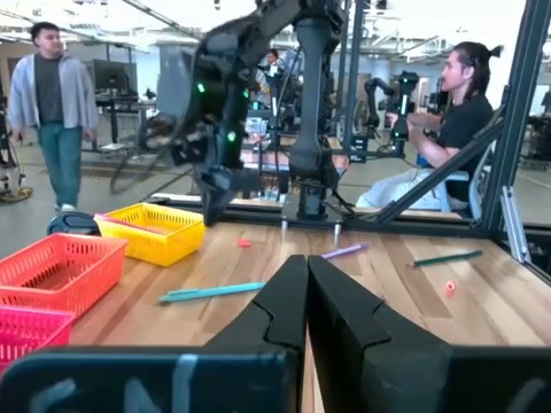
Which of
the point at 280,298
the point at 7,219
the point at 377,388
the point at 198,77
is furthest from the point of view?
the point at 7,219

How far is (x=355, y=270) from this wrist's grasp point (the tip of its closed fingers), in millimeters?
487

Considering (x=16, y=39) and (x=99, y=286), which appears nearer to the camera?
(x=99, y=286)

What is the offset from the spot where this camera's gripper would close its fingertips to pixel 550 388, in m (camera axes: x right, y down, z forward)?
(0.016, -0.002, -0.073)

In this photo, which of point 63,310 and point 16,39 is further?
point 16,39

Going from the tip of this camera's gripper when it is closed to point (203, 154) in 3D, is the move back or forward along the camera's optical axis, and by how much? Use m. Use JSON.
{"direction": "forward", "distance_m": 0.367}

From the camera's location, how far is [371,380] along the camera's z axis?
0.185ft

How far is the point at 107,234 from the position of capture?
22.94 inches

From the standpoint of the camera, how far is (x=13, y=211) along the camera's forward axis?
326.4 cm

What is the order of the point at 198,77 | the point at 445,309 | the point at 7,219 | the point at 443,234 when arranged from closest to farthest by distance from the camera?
the point at 198,77 → the point at 445,309 → the point at 443,234 → the point at 7,219

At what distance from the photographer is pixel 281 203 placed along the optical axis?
0.848m

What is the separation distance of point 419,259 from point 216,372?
644 millimetres

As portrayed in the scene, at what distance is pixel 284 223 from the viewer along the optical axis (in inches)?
29.40

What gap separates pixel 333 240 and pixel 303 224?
7.7 centimetres

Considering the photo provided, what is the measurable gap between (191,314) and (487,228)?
23.44 inches

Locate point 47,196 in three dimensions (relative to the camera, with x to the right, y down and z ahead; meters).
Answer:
(-2.279, -0.097, 3.714)

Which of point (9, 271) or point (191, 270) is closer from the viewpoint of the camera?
point (9, 271)

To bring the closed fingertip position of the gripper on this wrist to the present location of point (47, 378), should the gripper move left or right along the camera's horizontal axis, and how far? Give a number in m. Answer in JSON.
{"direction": "left", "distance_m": 0.032}

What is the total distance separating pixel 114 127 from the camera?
189.81 inches

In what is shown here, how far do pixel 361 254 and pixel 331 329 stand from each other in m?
0.578

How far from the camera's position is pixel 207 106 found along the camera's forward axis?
450mm

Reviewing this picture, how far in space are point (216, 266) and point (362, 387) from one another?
52.5 cm

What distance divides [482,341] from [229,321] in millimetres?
290

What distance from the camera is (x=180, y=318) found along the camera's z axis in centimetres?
43.6

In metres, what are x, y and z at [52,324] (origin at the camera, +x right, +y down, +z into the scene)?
(-0.205, 0.108, 0.339)

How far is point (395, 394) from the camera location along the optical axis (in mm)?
49

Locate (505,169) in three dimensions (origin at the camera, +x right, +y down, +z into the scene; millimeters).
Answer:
(431, -70, 688)
